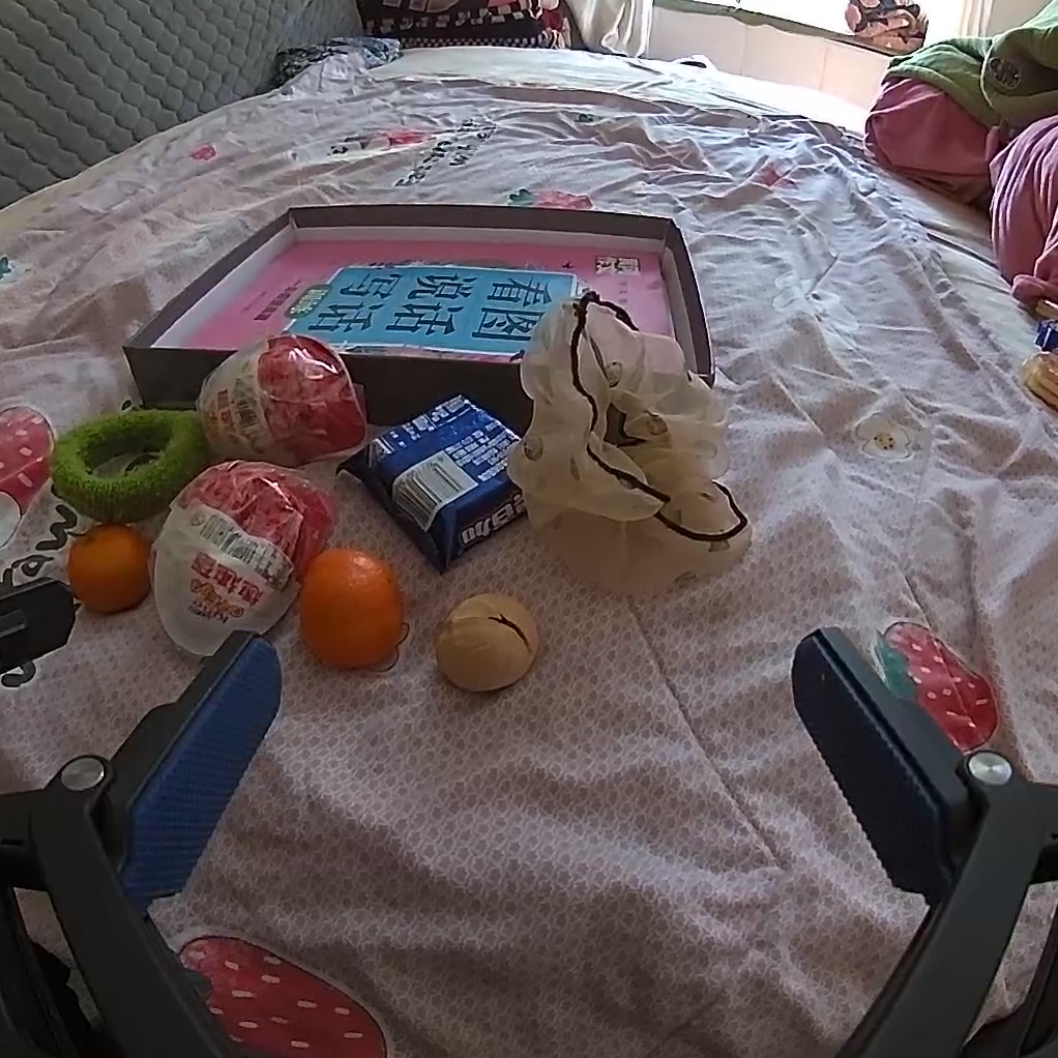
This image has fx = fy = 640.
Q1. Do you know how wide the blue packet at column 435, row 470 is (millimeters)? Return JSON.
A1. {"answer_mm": 57}

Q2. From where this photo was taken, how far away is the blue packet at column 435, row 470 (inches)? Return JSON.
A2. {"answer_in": 9.3}

